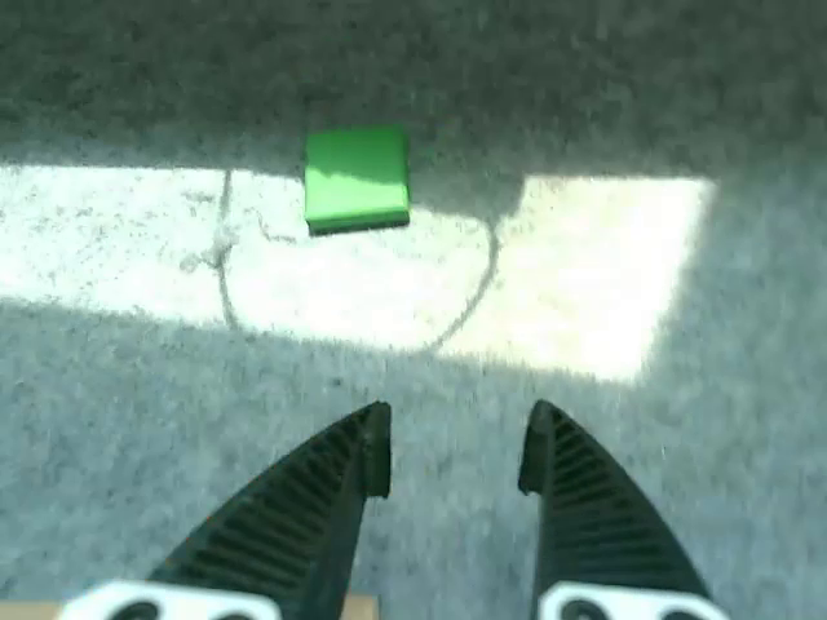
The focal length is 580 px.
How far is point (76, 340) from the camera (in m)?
0.199
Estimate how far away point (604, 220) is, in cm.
19.6
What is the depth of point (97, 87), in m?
0.238
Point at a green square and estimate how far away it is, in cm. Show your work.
Position in the image: (354, 175)
Endpoints: (305, 183), (405, 175)
Apparent size = √((405 − 305)² + (183 − 175)²) = 100 px
Actual size ≈ 3.5 cm
Distance from the camera = focal length × actual size ÷ apparent size = 580 × 3.5 ÷ 100 = 20.3 cm
